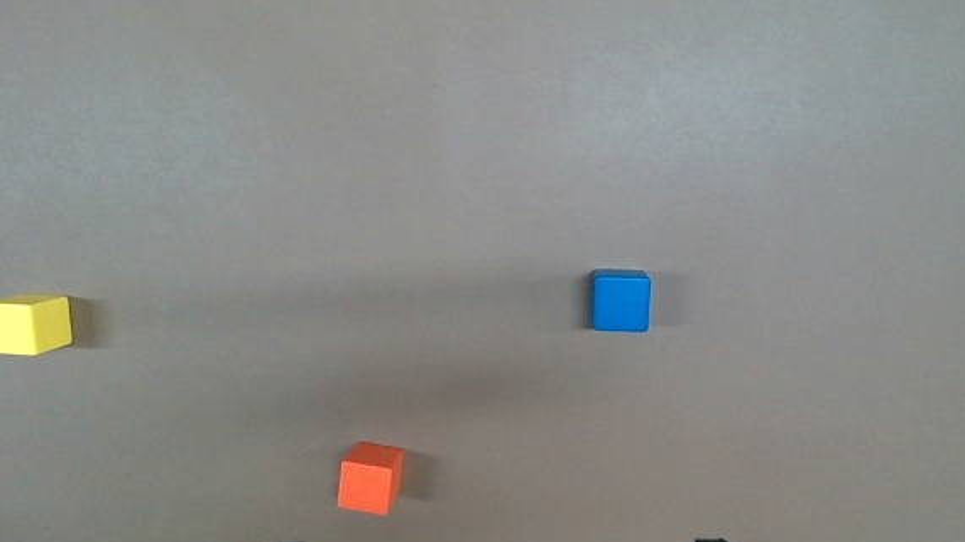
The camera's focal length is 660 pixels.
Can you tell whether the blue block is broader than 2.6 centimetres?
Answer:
Yes.
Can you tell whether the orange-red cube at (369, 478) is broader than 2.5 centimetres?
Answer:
Yes.
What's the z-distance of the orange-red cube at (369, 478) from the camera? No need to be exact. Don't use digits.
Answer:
Sixty-three centimetres.
